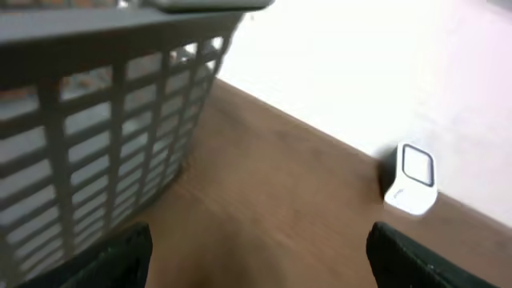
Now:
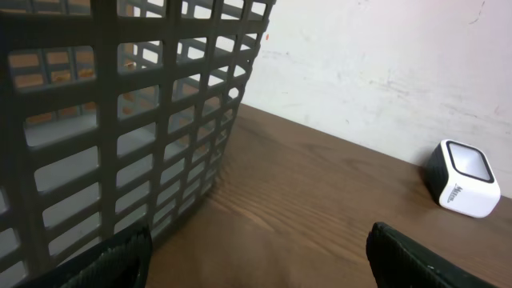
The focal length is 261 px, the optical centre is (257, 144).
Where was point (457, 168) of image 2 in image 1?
[405, 170]
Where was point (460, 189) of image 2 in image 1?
[401, 190]
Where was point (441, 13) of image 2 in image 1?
[420, 22]
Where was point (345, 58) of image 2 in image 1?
[324, 52]
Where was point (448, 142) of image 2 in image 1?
[405, 145]
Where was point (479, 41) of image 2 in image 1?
[449, 55]
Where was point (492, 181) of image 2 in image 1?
[432, 185]
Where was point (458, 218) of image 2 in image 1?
[397, 214]
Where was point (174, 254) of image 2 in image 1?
hidden
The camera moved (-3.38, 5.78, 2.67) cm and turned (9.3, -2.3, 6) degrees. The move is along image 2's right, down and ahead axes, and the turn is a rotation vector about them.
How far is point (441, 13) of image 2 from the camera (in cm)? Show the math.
In image 1: (420, 22)
Lens distortion: small
Without the rotation = (420, 22) rotated by (-9.3, 2.3, -6) degrees = (413, 52)
Parallax in y = 52 - 13 = 39 px
Pixels from centre = 52 - 144 = -92 px
Depth = (focal length × move down - pixels from centre × move ahead) / parallax = (261 × 5.78 - (-92) × 2.67) / 39 = (1508.58 - (-245.64)) / 39 = 1754.22 / 39 = 45.0 cm
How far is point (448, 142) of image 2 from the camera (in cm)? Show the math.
In image 1: (405, 145)
Lens distortion: small
Without the rotation = (405, 145) rotated by (-9.3, 2.3, -6) degrees = (422, 172)
Parallax in y = 172 - 142 = 30 px
Pixels from centre = 172 - 144 = 28 px
Depth = (focal length × move down - pixels from centre × move ahead) / parallax = (261 × 5.78 - 28 × 2.67) / 30 = (1508.58 - 74.76) / 30 = 1433.82 / 30 = 47.8 cm
